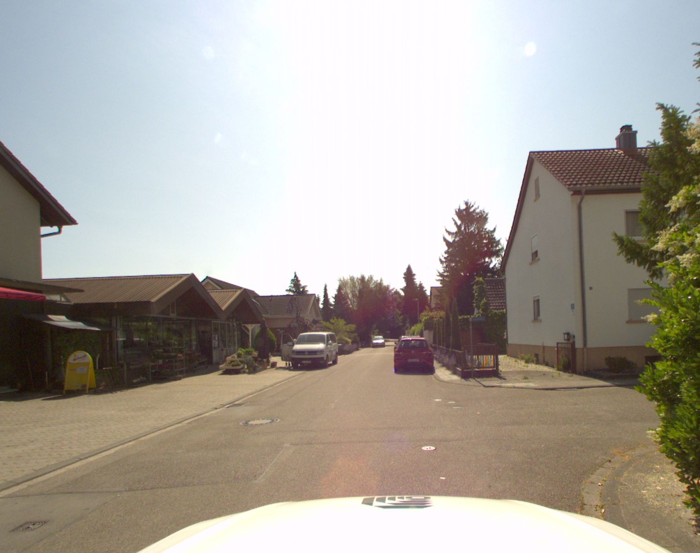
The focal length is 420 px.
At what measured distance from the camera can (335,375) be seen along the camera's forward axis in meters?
17.9

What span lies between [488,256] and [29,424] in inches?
2023

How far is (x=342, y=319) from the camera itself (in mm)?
60631

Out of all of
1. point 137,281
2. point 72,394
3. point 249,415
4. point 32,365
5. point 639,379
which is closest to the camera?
point 639,379

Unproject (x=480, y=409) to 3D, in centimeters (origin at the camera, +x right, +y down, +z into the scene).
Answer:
(270, 268, 813)

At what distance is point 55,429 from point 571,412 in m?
10.1

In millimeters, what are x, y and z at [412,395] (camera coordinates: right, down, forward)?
(1705, 3072, 10636)

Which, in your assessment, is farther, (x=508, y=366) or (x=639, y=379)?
(x=508, y=366)

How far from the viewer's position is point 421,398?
32.9 feet

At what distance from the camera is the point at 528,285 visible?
64.6ft

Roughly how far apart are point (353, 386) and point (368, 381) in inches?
59.1

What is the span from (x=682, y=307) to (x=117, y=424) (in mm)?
9910

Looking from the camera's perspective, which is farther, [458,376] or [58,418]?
[458,376]

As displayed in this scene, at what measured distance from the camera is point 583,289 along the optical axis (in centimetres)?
1424

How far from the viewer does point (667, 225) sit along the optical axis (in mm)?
4743

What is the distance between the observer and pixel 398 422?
23.8 feet

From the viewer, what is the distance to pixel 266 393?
12879 millimetres

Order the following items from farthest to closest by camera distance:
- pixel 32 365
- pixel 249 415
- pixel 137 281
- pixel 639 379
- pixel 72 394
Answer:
pixel 137 281 → pixel 32 365 → pixel 72 394 → pixel 249 415 → pixel 639 379

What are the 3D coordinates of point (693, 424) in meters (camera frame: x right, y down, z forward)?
(2.49, 1.03, 2.69)

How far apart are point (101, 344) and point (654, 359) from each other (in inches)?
724

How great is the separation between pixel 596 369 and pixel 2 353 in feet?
64.7

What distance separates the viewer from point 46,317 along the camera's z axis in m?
16.4

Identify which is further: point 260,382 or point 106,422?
point 260,382
